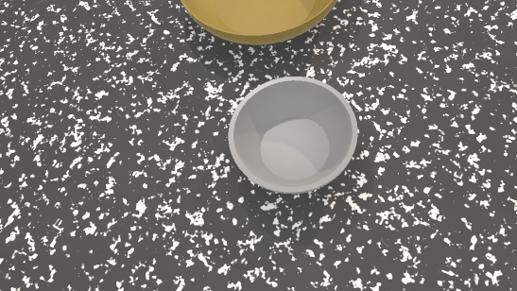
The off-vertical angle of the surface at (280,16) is 90 deg.
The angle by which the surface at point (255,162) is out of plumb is 39 deg.
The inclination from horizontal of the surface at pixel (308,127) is 0 deg.
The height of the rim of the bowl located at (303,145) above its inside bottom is 3.3 centimetres.
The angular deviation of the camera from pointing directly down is 26 deg.
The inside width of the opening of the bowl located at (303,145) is 10.2 centimetres.
